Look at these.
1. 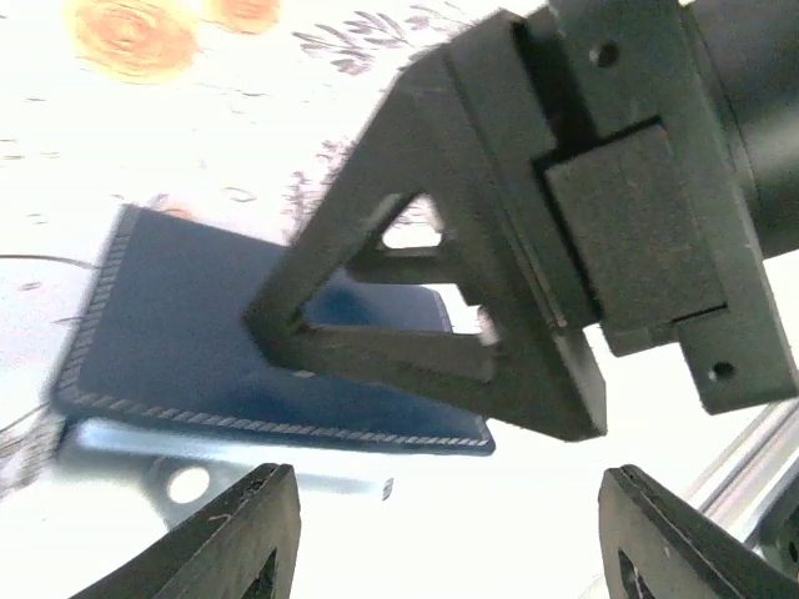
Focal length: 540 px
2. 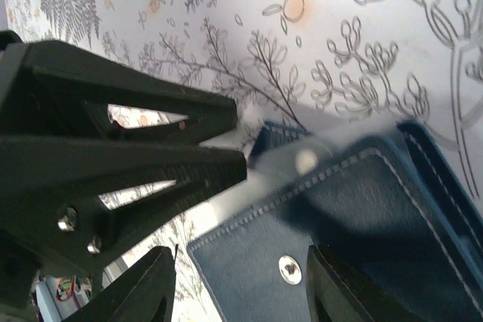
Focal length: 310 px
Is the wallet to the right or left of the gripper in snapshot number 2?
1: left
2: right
2
